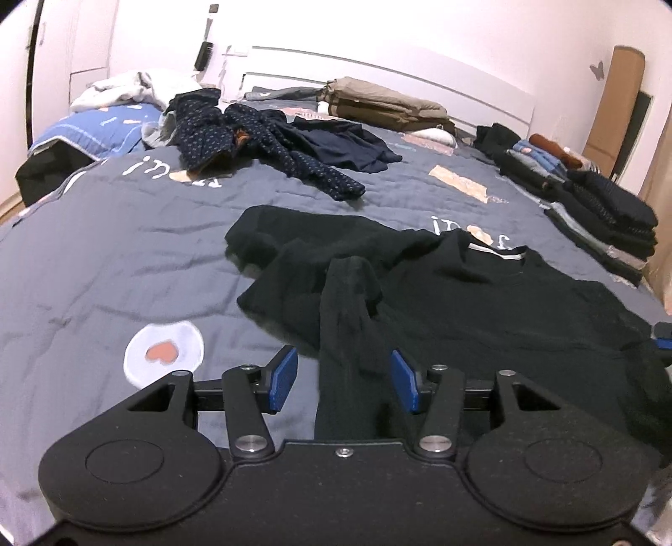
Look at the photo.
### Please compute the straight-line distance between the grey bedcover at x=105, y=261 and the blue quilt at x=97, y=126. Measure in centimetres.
About 61.0 centimeters.

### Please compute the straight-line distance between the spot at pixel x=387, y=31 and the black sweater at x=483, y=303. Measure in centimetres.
About 168.7 centimeters.

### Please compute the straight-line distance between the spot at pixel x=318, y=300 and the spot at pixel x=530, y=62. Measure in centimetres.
About 211.9 centimeters.

